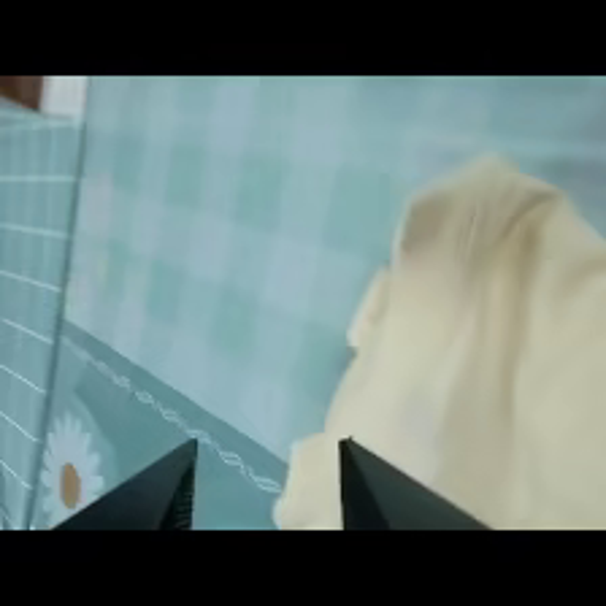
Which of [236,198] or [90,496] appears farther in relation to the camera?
[90,496]

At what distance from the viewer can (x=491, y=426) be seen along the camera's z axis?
0.26 m

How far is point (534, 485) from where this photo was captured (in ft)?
0.81

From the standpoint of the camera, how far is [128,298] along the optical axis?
1.666 ft

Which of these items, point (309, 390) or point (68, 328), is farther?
point (68, 328)

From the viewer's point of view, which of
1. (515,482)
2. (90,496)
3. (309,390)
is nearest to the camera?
(515,482)

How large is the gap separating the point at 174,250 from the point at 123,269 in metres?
0.08

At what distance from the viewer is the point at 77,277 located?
1.920 ft

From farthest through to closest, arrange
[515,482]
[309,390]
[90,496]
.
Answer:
[90,496]
[309,390]
[515,482]

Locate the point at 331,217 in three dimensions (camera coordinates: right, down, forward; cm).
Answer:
(3.7, -6.5, 33.9)

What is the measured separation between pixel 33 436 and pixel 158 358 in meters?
0.25

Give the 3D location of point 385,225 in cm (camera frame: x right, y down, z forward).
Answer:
(6.1, -5.5, 31.0)

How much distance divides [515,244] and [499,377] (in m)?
0.06

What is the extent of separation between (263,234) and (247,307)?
0.153 ft

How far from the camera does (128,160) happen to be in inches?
20.29

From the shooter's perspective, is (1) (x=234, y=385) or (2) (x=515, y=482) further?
(1) (x=234, y=385)

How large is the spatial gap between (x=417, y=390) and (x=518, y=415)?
4.6 centimetres

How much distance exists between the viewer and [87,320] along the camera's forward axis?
56.5cm

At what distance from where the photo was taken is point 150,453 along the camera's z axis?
47.4 centimetres

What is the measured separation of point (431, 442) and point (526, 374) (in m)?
0.05

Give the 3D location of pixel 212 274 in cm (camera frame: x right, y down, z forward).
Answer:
(-3.4, -4.2, 42.1)

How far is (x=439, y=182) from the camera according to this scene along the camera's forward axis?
0.938 feet

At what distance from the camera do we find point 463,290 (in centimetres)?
27.2
